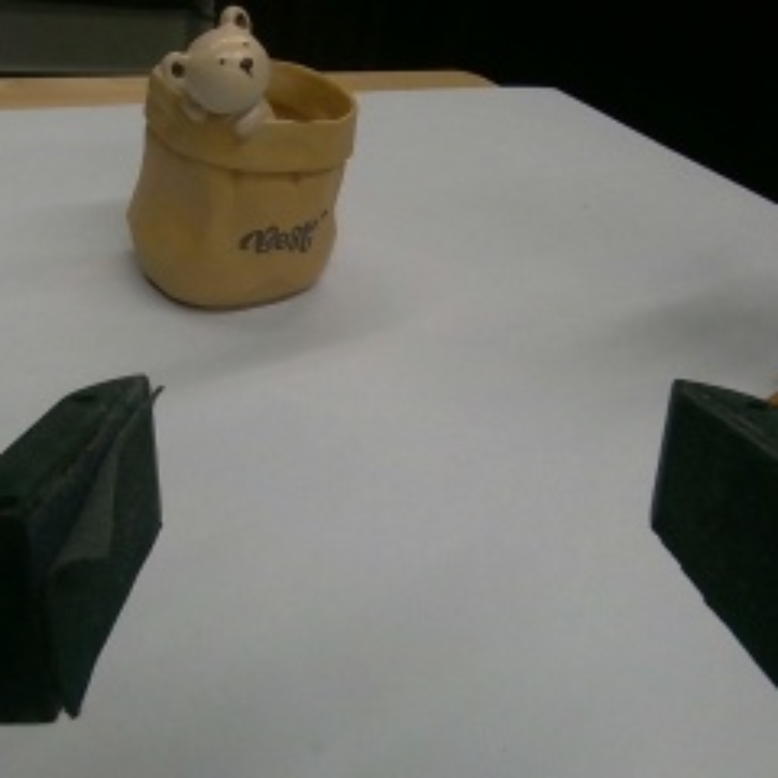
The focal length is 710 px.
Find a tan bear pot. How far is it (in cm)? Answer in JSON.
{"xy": [235, 199], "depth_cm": 25.1}
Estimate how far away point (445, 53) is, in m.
1.311
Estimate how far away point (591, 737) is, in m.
0.178
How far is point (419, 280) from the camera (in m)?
0.336
